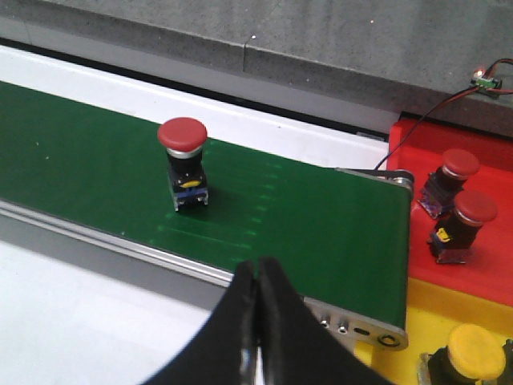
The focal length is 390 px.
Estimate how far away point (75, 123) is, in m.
0.420
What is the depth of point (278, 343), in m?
0.072
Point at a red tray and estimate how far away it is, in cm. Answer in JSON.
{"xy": [485, 277], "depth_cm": 39.8}
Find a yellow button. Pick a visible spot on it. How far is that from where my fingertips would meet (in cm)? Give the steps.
Where the fingertips would meet: at (264, 291), depth ~ 11.7 cm
Yellow button: at (476, 354), depth ~ 26.6 cm
Forward = object depth - fingertip depth = 26.6 - 11.7 = 14.9 cm
Right of the fingertips ~ 14.6 cm
Down from the fingertips ~ 8.3 cm
Total distance = sqrt(forward**2 + right**2 + down**2) = sqrt(14.9**2 + 14.6**2 + 8.3**2) = 22.5 cm
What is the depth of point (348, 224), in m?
0.349
